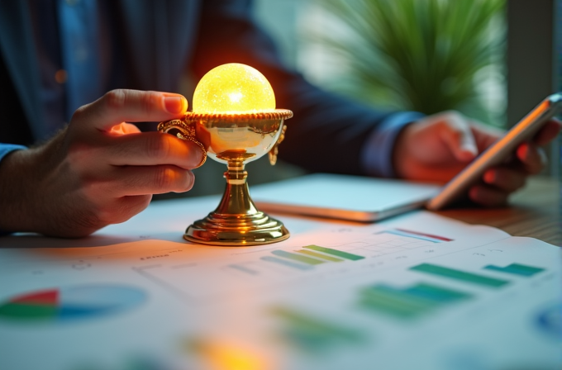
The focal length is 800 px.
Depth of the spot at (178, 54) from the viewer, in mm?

Roughly 1069 millimetres from the viewpoint.

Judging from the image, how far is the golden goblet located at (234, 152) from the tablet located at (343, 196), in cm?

Approximately 21.2 centimetres.

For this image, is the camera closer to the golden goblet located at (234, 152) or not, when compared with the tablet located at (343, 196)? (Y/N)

Y.

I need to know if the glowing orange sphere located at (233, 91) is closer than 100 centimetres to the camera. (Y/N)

Y.

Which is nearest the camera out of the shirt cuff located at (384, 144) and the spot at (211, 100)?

The spot at (211, 100) is in front.

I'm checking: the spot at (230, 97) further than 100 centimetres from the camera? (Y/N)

N.

